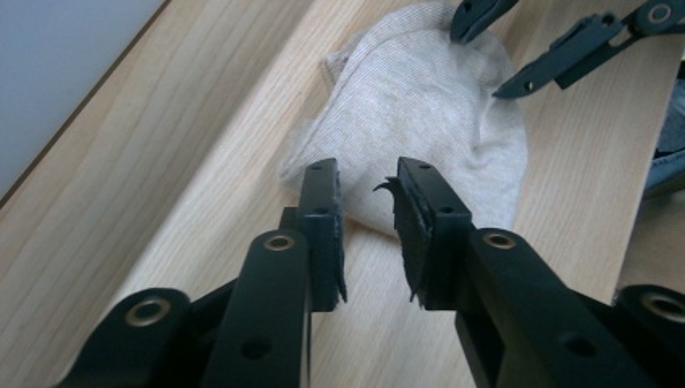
(1) Which is closer to the camera if you compare the spot at 427,244 and the spot at 640,244?
Solution: spot at 427,244
(2) How far is the spot at 291,84 away from the spot at 640,244? (Unit: cm) Leave out the unit.
Solution: 19.1
(3) If I'm looking through this camera, how far away is the spot at 298,71? (Unit: cm) Leave out the unit.
Solution: 14.0
(4) which is deeper the spot at 152,109 or the spot at 530,236
Solution: spot at 530,236
